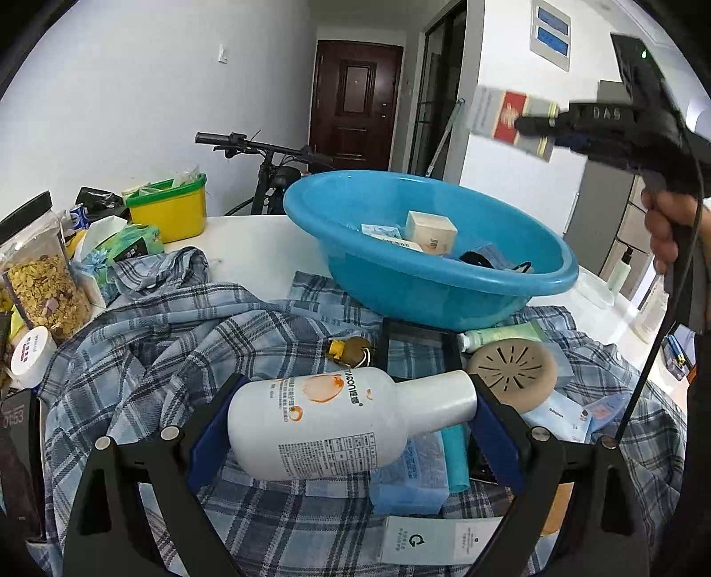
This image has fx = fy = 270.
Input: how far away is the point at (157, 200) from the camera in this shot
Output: ~0.311 m
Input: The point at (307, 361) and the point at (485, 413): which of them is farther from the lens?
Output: The point at (307, 361)
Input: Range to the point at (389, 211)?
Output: ~0.423 m
